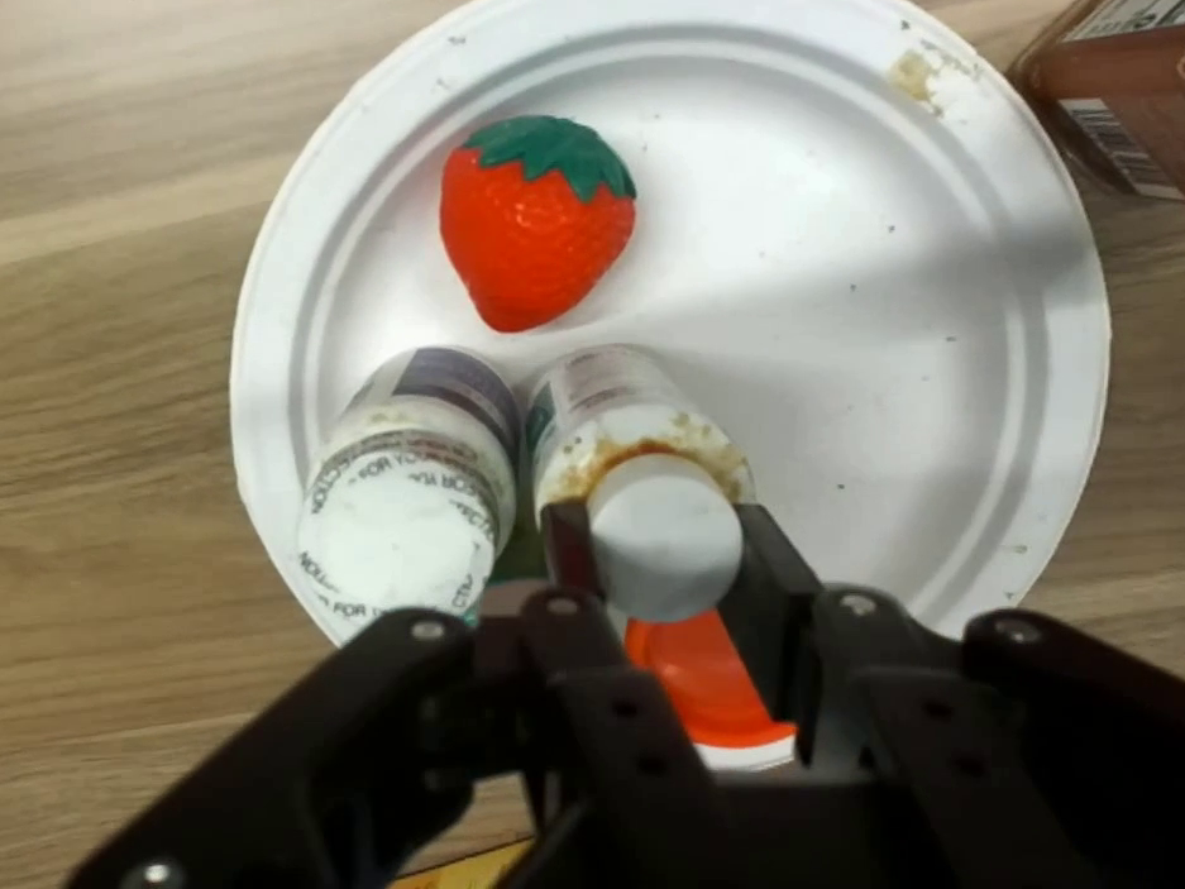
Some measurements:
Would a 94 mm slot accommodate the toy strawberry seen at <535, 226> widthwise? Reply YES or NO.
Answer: YES.
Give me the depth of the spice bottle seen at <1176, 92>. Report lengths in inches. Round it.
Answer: 6 in.
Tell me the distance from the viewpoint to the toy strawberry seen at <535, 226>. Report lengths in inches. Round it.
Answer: 8 in.
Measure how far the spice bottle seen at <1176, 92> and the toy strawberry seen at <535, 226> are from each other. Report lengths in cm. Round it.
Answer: 12 cm.
